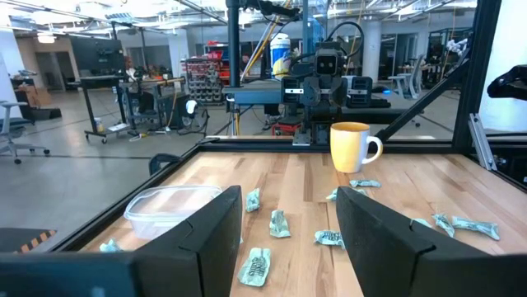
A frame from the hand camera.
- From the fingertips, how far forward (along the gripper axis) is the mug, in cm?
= 35.3
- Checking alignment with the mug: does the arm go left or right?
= right
